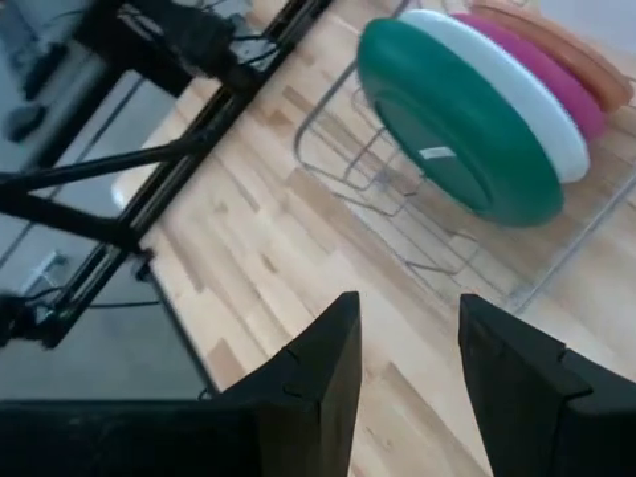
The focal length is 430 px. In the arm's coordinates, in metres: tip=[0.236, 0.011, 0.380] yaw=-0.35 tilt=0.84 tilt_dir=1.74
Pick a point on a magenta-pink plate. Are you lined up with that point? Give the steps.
Magenta-pink plate: pixel (562, 81)
Where the gripper would land if lowered vertically: (567, 375)
Error right in the image ~ 0.043 m
Error up in the image ~ 0.218 m
Image right, in the arm's axes = (cos(yaw), sin(yaw)) = (cos(-0.35), sin(-0.35)) = (0.939, -0.343)
Image up, in the arm's axes = (-sin(yaw), cos(yaw)) = (0.343, 0.939)
Move = error right * image right + error up * image up = 0.043 * (0.939, -0.343) + 0.218 * (0.343, 0.939) = (0.115, 0.190) m
New position = tip + move = (0.236, 0.011) + (0.115, 0.190) = (0.351, 0.201) m
Distance to move = sqrt(0.115**2 + 0.190**2) = 0.222 m
Lined up (within 0.02 m)? 0.222 >= 0.02, so no
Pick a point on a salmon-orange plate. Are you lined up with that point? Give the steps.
Salmon-orange plate: pixel (583, 60)
Where the gripper would land if lowered vertically: (567, 375)
Error right in the image ~ 0.062 m
Error up in the image ~ 0.245 m
Image right, in the arm's axes = (cos(yaw), sin(yaw)) = (cos(-0.35), sin(-0.35)) = (0.939, -0.343)
Image up, in the arm's axes = (-sin(yaw), cos(yaw)) = (0.343, 0.939)
Move = error right * image right + error up * image up = 0.062 * (0.939, -0.343) + 0.245 * (0.343, 0.939) = (0.142, 0.209) m
New position = tip + move = (0.236, 0.011) + (0.142, 0.209) = (0.378, 0.220) m
Distance to move = sqrt(0.142**2 + 0.209**2) = 0.253 m
Lined up (within 0.02 m)? 0.253 >= 0.02, so no
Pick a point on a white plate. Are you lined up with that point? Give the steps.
White plate: pixel (541, 102)
Where the gripper would land if lowered vertically: (567, 375)
Error right in the image ~ 0.027 m (measured parallel to the ground, though from here the point appears left of the landing spot)
Error up in the image ~ 0.181 m
Image right, in the arm's axes = (cos(yaw), sin(yaw)) = (cos(-0.35), sin(-0.35)) = (0.939, -0.343)
Image up, in the arm's axes = (-sin(yaw), cos(yaw)) = (0.343, 0.939)
Move = error right * image right + error up * image up = 0.027 * (0.939, -0.343) + 0.181 * (0.343, 0.939) = (0.087, 0.161) m
New position = tip + move = (0.236, 0.011) + (0.087, 0.161) = (0.323, 0.172) m
Distance to move = sqrt(0.087**2 + 0.161**2) = 0.183 m
Lined up (within 0.02 m)? 0.183 >= 0.02, so no
